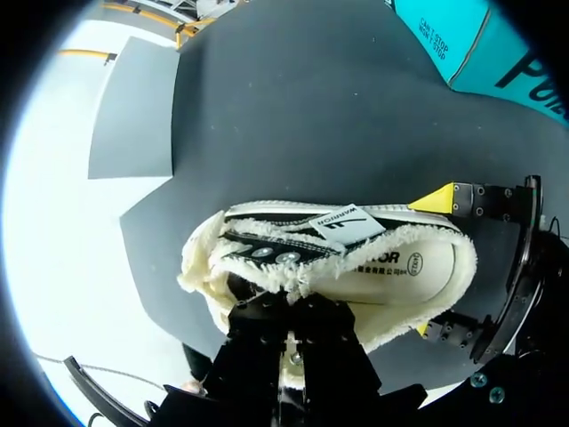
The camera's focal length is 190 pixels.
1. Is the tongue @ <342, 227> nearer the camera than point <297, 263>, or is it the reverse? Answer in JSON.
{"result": "point <297, 263>"}
